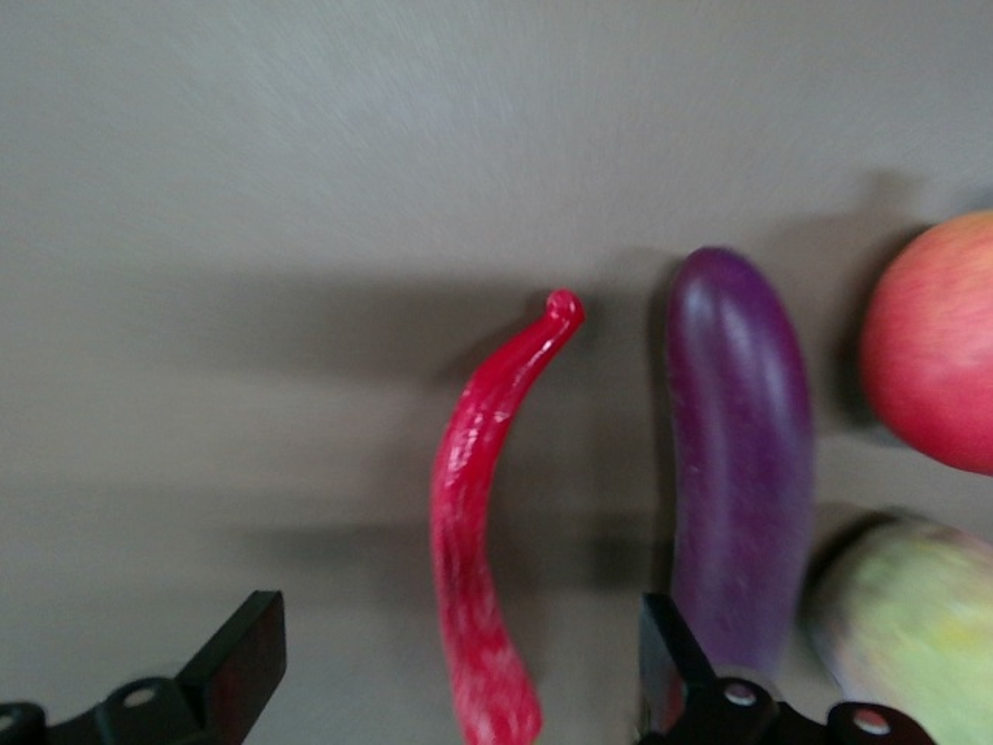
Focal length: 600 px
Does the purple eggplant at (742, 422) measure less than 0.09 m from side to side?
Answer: Yes.
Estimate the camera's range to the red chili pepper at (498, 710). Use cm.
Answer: 19.7 cm.
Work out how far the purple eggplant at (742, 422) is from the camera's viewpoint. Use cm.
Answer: 16.3 cm.
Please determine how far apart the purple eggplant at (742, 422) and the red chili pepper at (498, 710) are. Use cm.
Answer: 12.3 cm.
